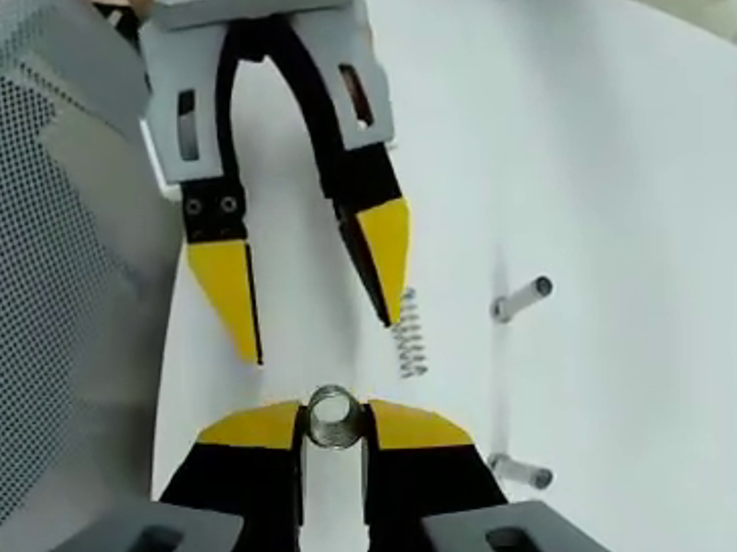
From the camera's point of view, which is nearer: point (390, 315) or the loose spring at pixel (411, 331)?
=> Point (390, 315).
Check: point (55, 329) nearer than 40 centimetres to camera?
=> Yep.
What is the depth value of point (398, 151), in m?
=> Roughly 0.297 metres.
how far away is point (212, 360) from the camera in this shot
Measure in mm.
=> Roughly 241 millimetres.
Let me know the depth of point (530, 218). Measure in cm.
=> Roughly 29.2 centimetres.
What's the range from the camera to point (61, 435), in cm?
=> Roughly 20.8 centimetres.
